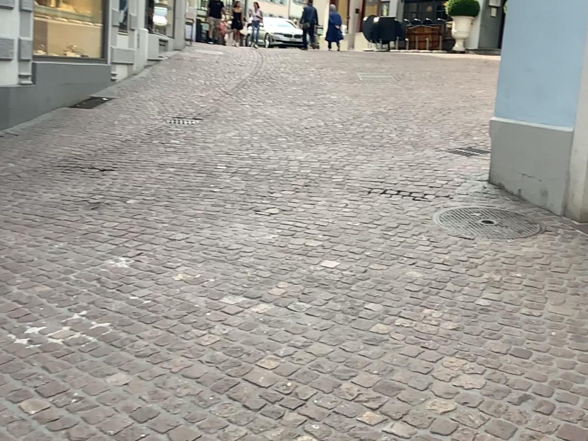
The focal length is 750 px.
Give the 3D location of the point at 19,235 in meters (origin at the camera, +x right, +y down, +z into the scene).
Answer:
(-1.79, 0.10, 5.01)

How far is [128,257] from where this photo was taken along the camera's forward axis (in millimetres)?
4557

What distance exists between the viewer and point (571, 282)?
413 cm

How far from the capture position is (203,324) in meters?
3.54

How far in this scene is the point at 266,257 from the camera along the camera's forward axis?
4506 mm

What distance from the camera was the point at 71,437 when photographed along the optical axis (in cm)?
261

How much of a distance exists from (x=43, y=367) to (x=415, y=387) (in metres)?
1.50

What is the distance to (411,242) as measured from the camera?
478 cm

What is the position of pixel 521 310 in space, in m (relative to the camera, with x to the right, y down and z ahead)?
(1.13, 0.44, 3.70)

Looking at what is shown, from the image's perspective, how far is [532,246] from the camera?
478 centimetres

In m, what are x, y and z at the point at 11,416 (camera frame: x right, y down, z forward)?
(-1.00, 0.69, 2.77)

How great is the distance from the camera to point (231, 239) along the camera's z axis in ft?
15.9

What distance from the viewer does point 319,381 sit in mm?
2959
